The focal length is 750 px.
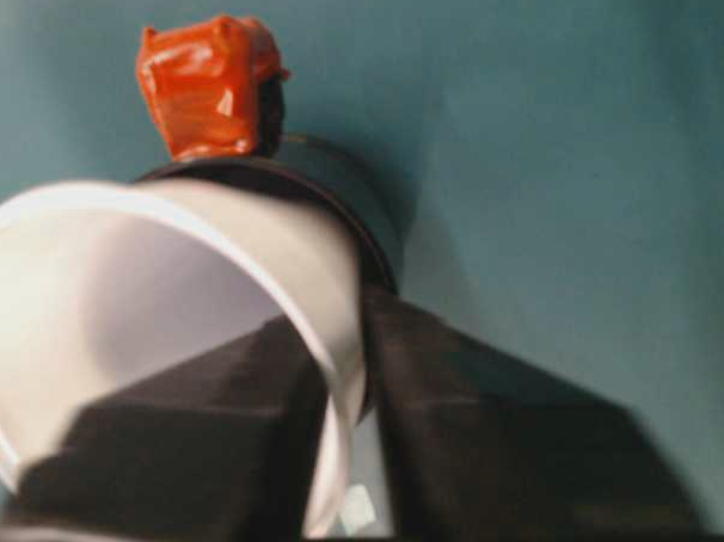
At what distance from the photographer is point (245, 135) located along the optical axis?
15.0 centimetres

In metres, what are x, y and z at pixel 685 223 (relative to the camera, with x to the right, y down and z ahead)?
(0.095, -0.014, 0.218)

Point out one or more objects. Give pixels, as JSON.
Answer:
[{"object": "red handle cup holder", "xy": [335, 182]}, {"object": "tilted paper cup", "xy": [139, 300]}]

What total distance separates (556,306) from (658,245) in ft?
0.115

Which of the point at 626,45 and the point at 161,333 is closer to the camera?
the point at 161,333

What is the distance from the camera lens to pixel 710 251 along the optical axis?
22.0cm

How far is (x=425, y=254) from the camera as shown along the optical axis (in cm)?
22.5

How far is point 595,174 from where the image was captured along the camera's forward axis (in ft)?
0.707

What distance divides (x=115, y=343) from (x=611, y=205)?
0.143m

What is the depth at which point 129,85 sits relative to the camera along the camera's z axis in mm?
216

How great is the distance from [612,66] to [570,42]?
0.014 metres

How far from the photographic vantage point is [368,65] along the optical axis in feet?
0.691

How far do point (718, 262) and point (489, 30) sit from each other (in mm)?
97

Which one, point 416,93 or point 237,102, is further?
point 416,93

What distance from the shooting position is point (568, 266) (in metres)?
0.224

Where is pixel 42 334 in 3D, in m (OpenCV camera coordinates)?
(-0.060, 0.012, 0.140)

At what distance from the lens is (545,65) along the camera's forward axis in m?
0.207

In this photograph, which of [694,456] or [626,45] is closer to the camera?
[626,45]
